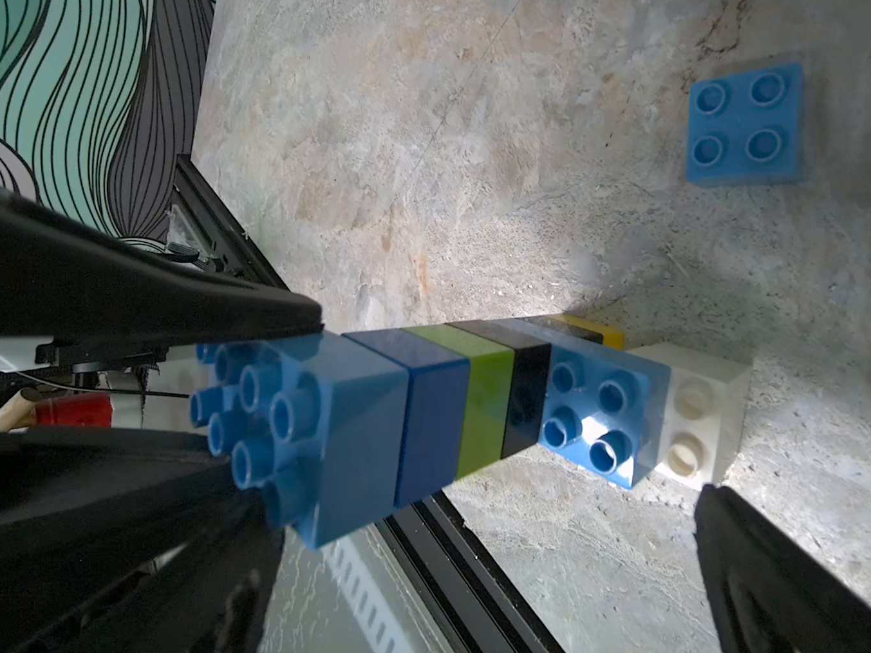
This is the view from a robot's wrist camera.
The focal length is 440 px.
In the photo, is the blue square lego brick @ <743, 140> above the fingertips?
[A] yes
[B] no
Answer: A
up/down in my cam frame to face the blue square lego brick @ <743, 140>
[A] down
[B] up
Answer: B
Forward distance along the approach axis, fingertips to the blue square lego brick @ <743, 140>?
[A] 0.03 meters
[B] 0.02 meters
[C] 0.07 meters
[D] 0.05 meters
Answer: C
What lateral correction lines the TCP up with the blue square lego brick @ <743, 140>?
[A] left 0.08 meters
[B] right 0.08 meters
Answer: B
